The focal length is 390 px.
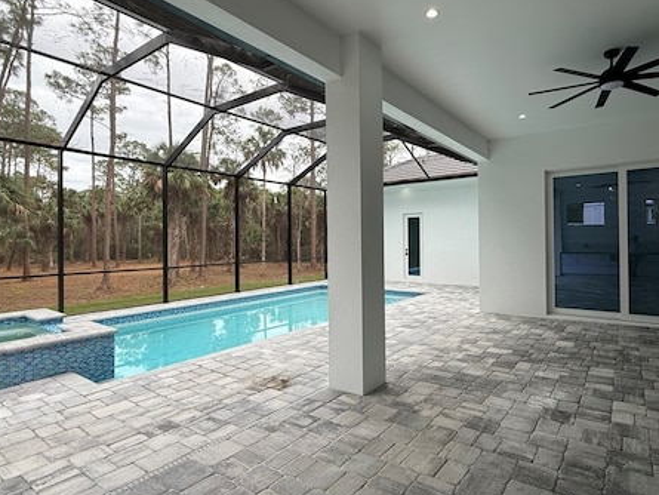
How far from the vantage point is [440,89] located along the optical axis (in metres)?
4.54

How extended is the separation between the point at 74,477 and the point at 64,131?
20.6 ft

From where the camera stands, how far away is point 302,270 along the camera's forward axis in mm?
12896

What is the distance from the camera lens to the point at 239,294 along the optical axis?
900 centimetres

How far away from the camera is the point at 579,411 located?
283 cm

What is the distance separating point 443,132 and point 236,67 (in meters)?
2.86

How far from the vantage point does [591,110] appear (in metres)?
5.03

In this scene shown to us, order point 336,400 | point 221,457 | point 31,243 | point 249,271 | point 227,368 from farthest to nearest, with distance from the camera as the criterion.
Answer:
point 249,271 > point 31,243 > point 227,368 > point 336,400 > point 221,457

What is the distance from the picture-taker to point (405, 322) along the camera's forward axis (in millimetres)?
6116

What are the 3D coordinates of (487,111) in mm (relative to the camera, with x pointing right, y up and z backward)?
(2261, 1918, -5222)

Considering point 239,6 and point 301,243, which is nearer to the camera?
point 239,6

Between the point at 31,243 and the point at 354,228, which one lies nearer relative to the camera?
the point at 354,228

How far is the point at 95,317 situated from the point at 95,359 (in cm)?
277

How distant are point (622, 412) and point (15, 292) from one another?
10905mm

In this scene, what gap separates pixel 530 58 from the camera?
3638 mm

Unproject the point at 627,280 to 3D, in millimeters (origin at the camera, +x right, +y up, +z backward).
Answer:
(4592, -511, -5534)

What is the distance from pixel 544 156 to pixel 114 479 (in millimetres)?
6754

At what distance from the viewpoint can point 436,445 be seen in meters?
2.46

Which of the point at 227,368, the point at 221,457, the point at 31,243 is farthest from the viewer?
the point at 31,243

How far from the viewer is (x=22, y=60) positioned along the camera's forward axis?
18.0 ft

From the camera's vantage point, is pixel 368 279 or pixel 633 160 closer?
pixel 368 279

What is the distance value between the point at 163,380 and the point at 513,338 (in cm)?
415

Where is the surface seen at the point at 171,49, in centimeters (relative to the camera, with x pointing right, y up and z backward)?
(-176, 225, -450)
